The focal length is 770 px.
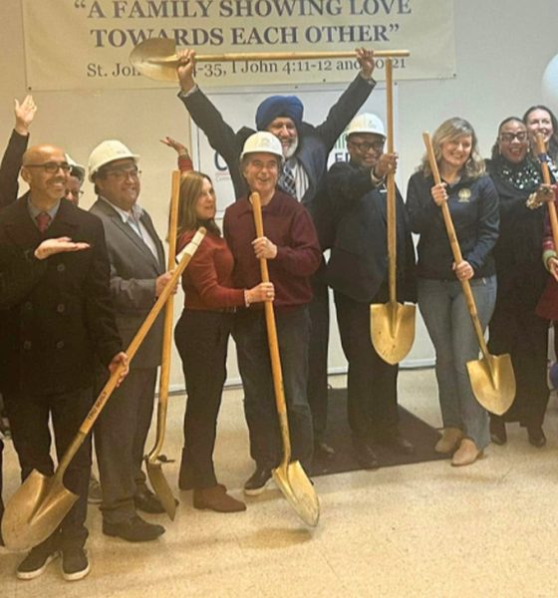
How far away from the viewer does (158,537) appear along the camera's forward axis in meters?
2.98

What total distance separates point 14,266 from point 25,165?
1.08ft

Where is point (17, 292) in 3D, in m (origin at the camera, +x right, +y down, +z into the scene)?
(-0.83, -0.02, 2.44)

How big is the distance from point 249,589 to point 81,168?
200 centimetres

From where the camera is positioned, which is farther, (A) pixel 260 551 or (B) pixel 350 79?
(B) pixel 350 79

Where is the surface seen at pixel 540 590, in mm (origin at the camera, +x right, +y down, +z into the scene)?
(849, 946, 2484)

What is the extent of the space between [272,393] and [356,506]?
1.93 ft

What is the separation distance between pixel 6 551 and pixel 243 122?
9.97 ft

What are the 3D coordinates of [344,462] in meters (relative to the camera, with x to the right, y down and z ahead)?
(0.31, 0.78, 3.66)

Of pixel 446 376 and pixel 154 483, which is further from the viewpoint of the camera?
pixel 446 376

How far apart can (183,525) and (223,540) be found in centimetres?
22

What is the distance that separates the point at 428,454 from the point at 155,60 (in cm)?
223

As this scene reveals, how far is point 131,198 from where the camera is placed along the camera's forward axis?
290 cm

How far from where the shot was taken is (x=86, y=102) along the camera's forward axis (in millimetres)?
4758

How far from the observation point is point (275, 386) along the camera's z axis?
307 cm

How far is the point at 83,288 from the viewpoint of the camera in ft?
8.56

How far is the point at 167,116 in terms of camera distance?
488cm

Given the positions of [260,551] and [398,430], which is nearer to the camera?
[260,551]

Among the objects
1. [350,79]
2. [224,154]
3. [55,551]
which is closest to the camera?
[55,551]

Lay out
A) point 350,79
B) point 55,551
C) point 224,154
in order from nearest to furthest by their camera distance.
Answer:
point 55,551
point 224,154
point 350,79

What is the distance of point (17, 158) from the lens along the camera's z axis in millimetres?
2973

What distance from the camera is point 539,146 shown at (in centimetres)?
346

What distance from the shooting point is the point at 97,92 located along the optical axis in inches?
187
